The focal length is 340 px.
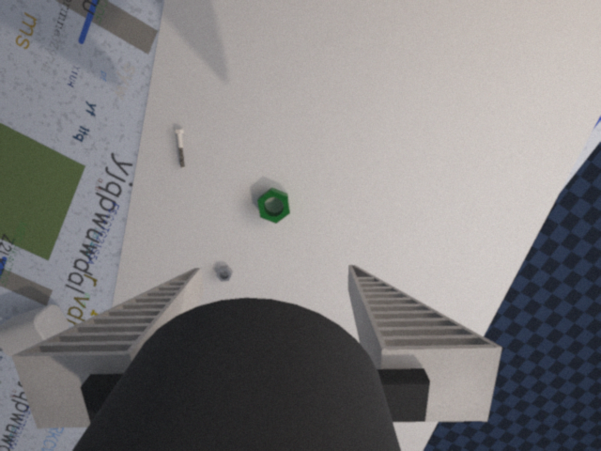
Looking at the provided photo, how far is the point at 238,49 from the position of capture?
267 millimetres

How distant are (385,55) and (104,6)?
0.216 metres

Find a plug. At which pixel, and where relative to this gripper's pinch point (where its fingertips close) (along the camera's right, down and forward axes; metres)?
(31, 329), offset (-0.221, 0.064, 0.128)

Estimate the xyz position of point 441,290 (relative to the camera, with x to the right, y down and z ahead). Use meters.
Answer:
(0.137, 0.063, 0.333)

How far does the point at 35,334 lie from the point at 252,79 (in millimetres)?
288

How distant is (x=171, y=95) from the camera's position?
27.6 cm

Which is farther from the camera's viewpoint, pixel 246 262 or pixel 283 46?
pixel 246 262

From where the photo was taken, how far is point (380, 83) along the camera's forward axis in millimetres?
277

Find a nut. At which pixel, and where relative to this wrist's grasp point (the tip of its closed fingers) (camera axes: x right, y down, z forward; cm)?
(267,212), offset (-1.6, -3.7, 12.5)

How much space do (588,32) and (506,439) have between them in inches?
76.06

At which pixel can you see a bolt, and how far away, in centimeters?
(180, 146), 28.3 centimeters

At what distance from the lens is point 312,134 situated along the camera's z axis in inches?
11.31

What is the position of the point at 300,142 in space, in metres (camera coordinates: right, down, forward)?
(0.000, -0.070, 0.289)

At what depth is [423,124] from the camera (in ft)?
0.942

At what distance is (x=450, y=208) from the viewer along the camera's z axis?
30.9 centimetres

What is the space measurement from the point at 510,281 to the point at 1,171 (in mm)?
468

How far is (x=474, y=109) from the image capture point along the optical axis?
285 mm

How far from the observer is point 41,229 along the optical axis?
307mm

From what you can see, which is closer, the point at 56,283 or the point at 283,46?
the point at 283,46
